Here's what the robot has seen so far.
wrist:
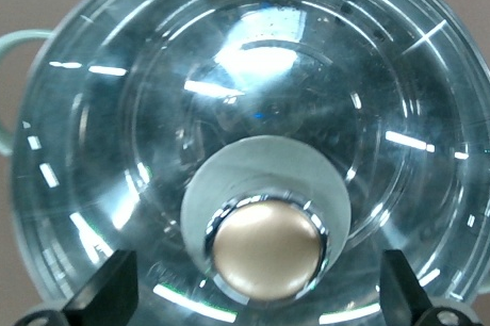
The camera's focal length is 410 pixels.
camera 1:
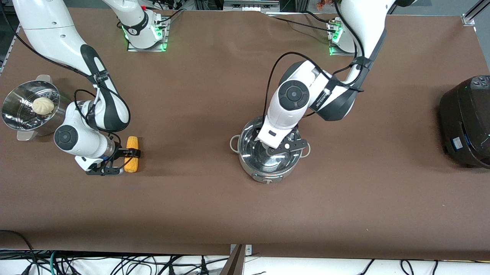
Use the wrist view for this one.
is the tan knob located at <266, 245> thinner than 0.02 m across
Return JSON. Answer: {"value": false}
